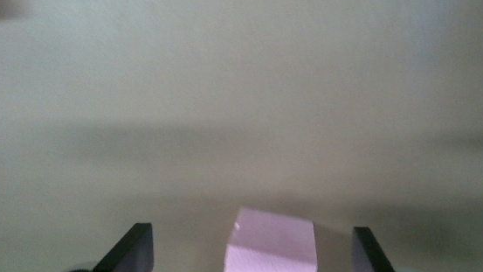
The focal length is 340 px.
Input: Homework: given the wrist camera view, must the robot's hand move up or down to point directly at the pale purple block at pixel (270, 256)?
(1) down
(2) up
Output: 1
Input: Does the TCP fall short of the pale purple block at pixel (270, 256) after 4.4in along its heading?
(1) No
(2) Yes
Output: 1
